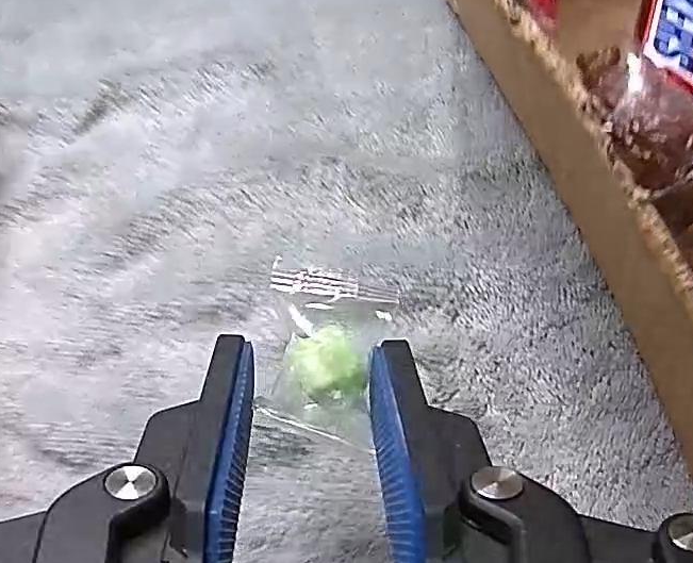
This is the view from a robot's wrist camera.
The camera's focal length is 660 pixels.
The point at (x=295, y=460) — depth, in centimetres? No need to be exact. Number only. 16
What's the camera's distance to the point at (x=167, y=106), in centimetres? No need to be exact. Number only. 21
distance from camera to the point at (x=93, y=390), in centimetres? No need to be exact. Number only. 17
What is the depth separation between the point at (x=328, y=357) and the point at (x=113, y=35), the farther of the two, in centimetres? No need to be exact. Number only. 6
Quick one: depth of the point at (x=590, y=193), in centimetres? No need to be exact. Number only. 13
